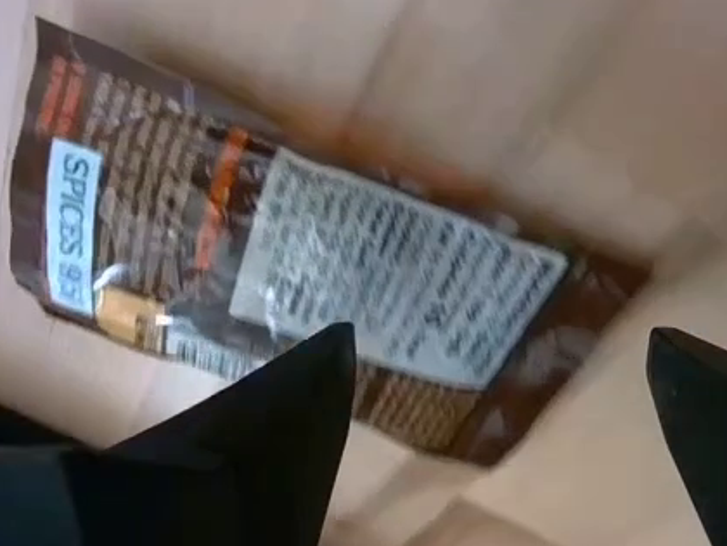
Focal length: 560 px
With respect to the gripper tips, the lateral displacement of the brown spice packet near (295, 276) is 0.04 m left.
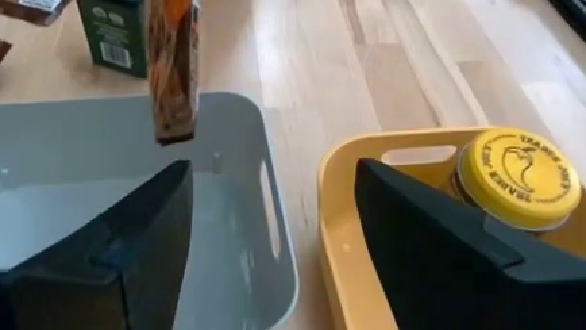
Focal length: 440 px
With respect to the gripper tips, the lateral displacement of the yellow-lidded jar is 0.12 m right.
